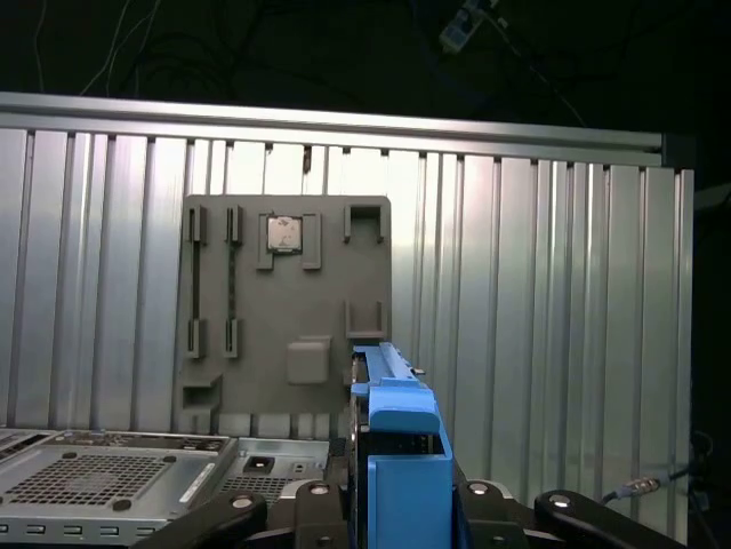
Kindly provide the distance between the spot at pixel [399, 169] and the ribbed aluminium table at [549, 321]. Give it in centimeters. Roughly is fine. Answer: Roughly 22 centimeters.
Work out how far the small processor chip at [283, 231] is from the camera's viewpoint. Give it in centimeters. Roughly is fine. Answer: Roughly 44 centimeters.
What's the z-distance of the grey fixture plate at [286, 332] from the camera in centimeters? Roughly is fine. Answer: Roughly 45 centimeters.
What is the Euclidean distance between the spot at pixel [39, 283] and the small processor chip at [283, 231] in centimeters? Roughly is fine. Answer: Roughly 25 centimeters.
depth of the ribbed aluminium table at [549, 321]
Give it in centimeters. Roughly is fine. Answer: Roughly 47 centimeters.
